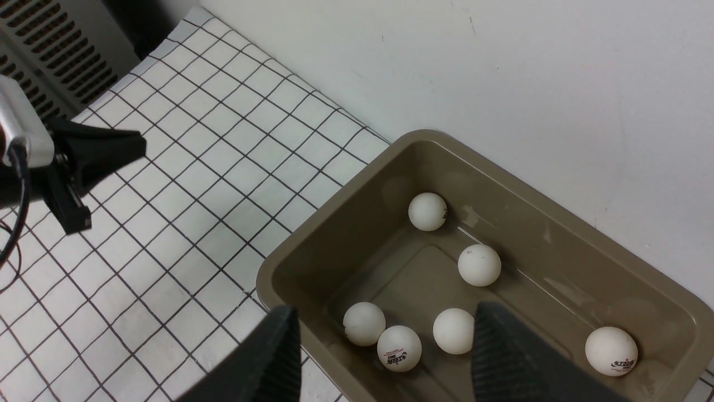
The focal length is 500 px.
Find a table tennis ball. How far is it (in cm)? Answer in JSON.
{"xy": [397, 344], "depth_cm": 44.2}
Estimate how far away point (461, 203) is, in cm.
50.8
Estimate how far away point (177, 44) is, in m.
0.761
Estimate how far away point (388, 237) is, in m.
0.538
